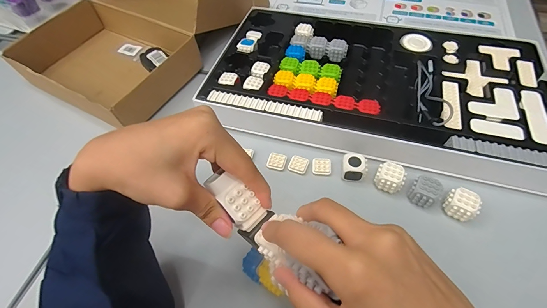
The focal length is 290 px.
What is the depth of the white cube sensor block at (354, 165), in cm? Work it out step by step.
Opposite edges: (354, 153), (354, 181)
Actual span ≈ 4.2 cm
Span in pixels = 181 - 153 = 28 px
Distance = focal length × actual span / span in pixels = 290 × 4.2 / 28 = 43.5 cm
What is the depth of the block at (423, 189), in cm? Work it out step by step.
Opposite edges: (432, 177), (417, 206)
Actual span ≈ 4.4 cm
Span in pixels = √((432 - 417)² + (206 - 177)²) = 33 px
Distance = focal length × actual span / span in pixels = 290 × 4.4 / 33 = 38.7 cm
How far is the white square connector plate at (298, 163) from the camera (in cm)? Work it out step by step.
Opposite edges: (289, 161), (307, 167)
Actual span ≈ 3.0 cm
Span in pixels = √((307 - 289)² + (167 - 161)²) = 19 px
Distance = focal length × actual span / span in pixels = 290 × 3.0 / 19 = 45.8 cm
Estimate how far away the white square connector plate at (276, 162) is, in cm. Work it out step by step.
Opposite edges: (267, 159), (286, 163)
Actual span ≈ 2.9 cm
Span in pixels = √((286 - 267)² + (163 - 159)²) = 19 px
Distance = focal length × actual span / span in pixels = 290 × 2.9 / 19 = 44.3 cm
